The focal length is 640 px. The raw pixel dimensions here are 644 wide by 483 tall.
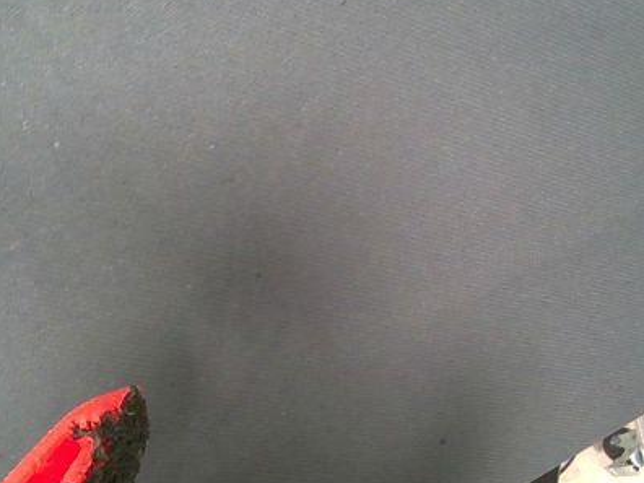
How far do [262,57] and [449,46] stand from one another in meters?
0.047

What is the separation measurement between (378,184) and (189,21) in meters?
0.057

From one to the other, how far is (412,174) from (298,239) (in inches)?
1.31

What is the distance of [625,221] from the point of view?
180 mm

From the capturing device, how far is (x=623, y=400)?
0.618ft

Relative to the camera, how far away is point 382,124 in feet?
0.510

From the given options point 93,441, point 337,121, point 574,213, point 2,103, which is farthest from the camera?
point 574,213

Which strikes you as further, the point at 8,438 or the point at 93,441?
the point at 8,438

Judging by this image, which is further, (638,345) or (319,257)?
(638,345)

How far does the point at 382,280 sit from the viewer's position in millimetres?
161

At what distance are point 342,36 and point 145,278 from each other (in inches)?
2.83

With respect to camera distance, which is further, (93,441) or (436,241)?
(436,241)

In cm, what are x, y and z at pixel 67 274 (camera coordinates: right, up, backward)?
(-5.5, -0.7, -13.9)

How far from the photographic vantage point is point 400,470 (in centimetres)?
16.9

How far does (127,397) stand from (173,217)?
58 mm

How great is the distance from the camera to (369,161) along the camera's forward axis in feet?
0.511

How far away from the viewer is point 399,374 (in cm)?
16.5

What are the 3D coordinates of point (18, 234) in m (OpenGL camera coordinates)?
(-0.064, 0.001, -0.135)

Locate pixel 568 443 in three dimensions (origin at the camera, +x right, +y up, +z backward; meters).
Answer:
(0.074, -0.061, -0.184)

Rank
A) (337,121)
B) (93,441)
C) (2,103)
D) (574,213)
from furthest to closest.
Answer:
(574,213) > (337,121) > (2,103) > (93,441)

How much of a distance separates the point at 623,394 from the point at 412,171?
0.099m

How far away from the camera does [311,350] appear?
0.157 meters

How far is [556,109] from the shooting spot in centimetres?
16.9
